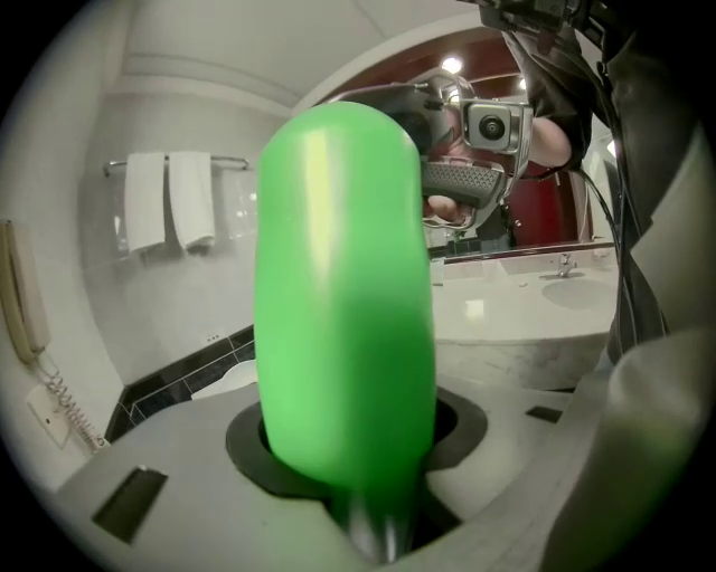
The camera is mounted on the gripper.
Work out how far point (299, 169) is from the camera's viewpoint. [cm] Just the number.
5.3

Estimate, in the real 3D scene, the distance from point (252, 196) to point (276, 342). [cm] Just the number.
91.1

Quick check: how far is point (437, 266) from point (200, 287) (cm)? Just the number.
114.6

State how much farther from the camera point (437, 266) is than point (305, 155). [cm] Just the number.
86.0

